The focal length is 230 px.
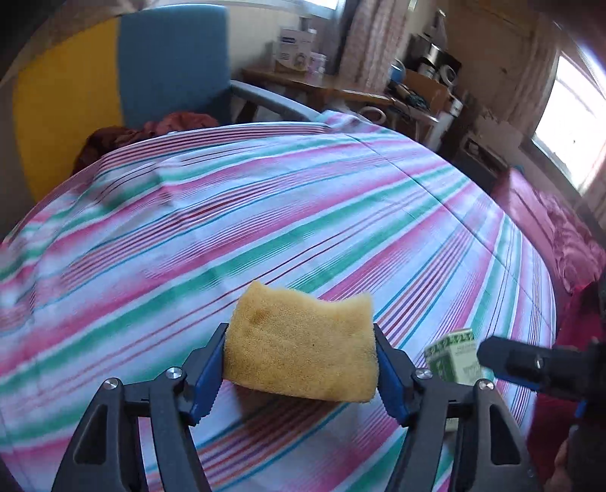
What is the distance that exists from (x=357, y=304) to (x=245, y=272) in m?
0.09

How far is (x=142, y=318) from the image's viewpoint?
132 millimetres

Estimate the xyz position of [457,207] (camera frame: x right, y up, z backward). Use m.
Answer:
(0.263, 0.091, -0.308)

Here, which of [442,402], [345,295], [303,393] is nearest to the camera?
[442,402]

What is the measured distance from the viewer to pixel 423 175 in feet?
1.14

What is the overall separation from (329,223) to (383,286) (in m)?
0.08

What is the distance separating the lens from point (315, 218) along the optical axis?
0.726 ft

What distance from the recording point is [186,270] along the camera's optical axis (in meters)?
0.16

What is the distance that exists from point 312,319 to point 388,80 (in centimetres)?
165.5

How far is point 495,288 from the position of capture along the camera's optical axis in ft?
0.70

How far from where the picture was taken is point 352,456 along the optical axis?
0.337 feet

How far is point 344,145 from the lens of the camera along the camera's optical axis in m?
0.35

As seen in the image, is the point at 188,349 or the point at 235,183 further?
the point at 235,183

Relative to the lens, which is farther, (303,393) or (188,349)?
(188,349)

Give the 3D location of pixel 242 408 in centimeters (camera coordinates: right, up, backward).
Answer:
(-3.2, -8.5, -11.4)

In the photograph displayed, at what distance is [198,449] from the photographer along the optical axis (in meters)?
0.09

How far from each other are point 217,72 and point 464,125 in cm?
239.7

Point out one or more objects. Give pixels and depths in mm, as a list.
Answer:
- yellow sponge (303, 352): 100 mm
- striped tablecloth (303, 212): 223 mm
